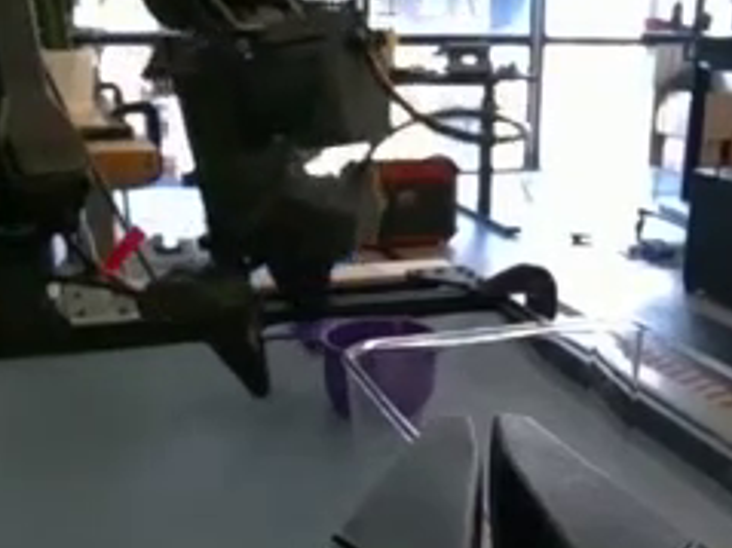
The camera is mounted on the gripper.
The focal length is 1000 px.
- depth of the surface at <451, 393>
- 65.1 centimetres
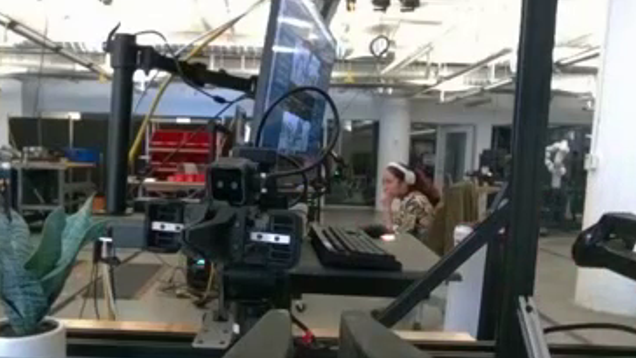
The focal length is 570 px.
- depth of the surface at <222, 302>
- 82.5 centimetres
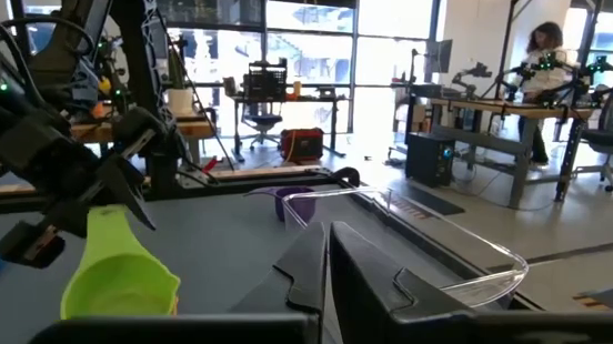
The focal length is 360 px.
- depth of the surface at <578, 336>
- 3.6 centimetres
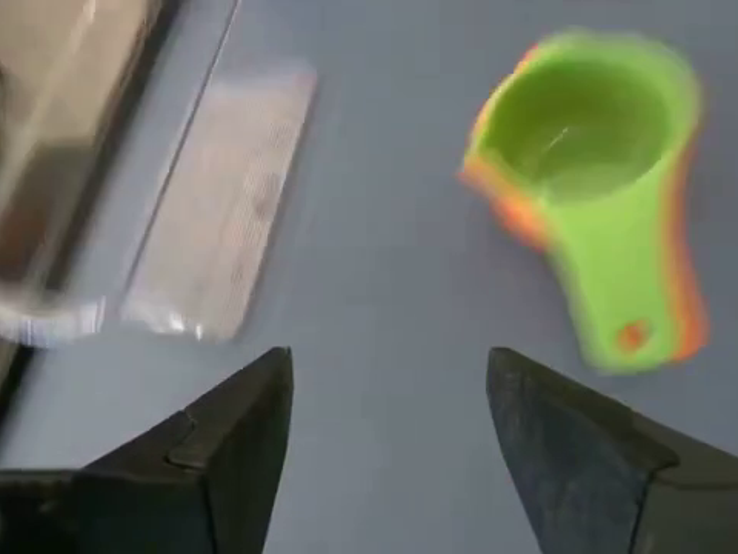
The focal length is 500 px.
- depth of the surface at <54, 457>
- 34.7 centimetres
